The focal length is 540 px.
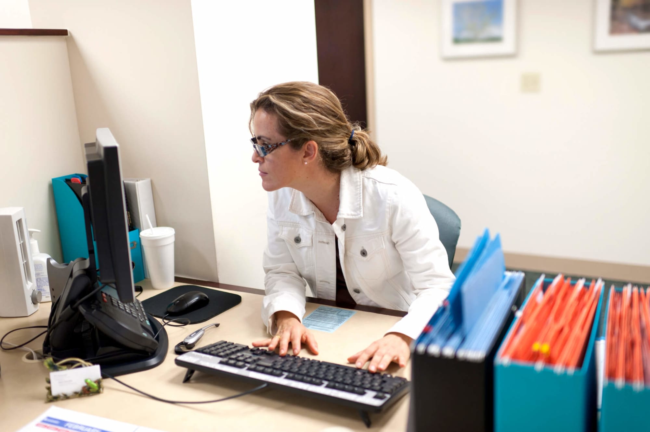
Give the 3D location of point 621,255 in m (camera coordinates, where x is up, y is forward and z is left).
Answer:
(-0.24, 3.28, -1.81)

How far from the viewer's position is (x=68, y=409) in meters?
1.03

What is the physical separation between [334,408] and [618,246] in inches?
114

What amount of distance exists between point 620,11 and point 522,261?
1.60 metres

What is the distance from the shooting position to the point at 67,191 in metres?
1.82

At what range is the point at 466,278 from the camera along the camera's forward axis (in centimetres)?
65

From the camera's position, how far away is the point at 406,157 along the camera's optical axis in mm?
3711

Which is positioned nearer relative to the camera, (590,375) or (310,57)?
(590,375)

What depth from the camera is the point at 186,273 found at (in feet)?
6.33

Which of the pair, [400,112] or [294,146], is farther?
[400,112]

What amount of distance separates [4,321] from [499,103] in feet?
9.48

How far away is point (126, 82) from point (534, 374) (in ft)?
5.59

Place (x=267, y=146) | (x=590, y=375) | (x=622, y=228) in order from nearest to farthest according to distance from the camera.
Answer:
1. (x=590, y=375)
2. (x=267, y=146)
3. (x=622, y=228)

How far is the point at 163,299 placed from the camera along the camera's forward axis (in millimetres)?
1613

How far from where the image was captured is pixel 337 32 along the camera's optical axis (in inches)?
145

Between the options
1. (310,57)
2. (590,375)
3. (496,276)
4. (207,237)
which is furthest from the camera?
(310,57)

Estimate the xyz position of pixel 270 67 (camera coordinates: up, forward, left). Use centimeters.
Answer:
(59, 211, 22)

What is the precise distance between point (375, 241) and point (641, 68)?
7.75 feet

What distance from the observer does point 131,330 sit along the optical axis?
3.88ft

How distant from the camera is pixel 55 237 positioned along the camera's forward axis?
1.87m

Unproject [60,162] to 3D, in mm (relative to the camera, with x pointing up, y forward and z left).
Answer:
(188, 1883, 929)

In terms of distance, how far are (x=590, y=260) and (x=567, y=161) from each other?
2.14 ft

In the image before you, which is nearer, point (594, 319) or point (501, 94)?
point (594, 319)
